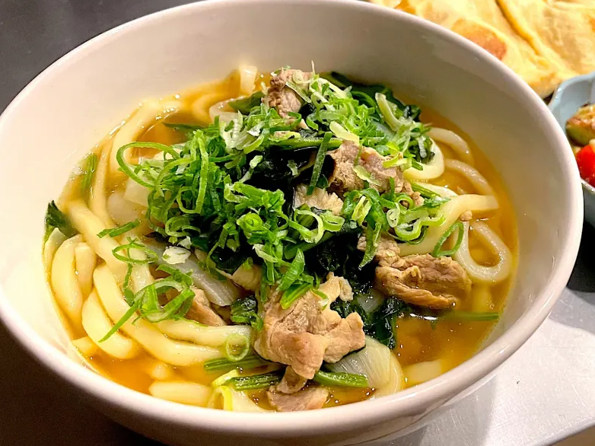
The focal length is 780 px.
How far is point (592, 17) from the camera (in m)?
0.440
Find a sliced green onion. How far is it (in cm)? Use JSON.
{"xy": [234, 364], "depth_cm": 25.3}
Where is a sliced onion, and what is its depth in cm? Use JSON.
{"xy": [367, 363], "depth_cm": 25.6}
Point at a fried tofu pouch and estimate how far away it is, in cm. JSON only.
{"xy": [578, 16], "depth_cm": 43.9}
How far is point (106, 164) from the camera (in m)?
0.295
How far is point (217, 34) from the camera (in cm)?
30.8
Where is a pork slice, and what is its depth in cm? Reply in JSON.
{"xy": [308, 330], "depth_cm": 25.2}
